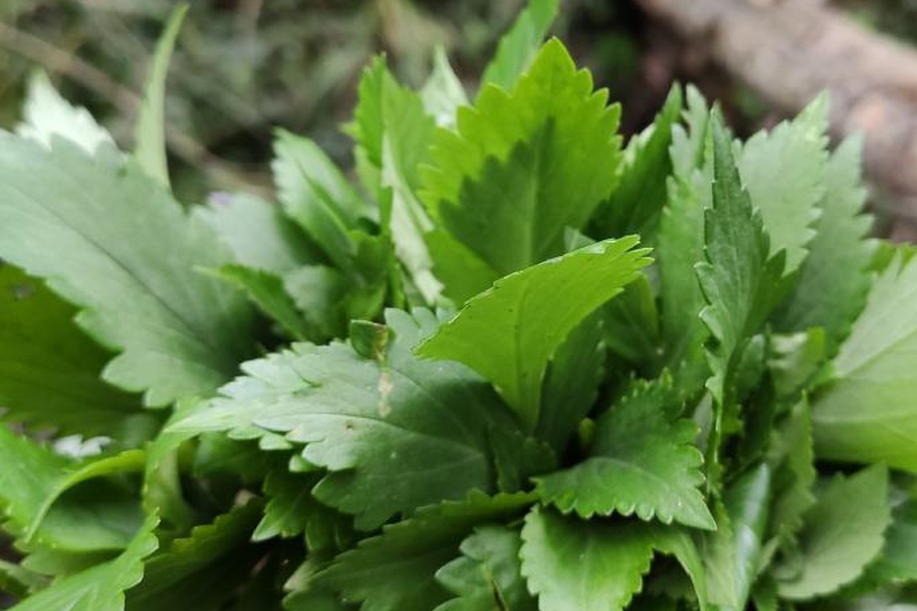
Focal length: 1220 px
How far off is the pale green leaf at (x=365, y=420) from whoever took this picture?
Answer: around 29.3 centimetres
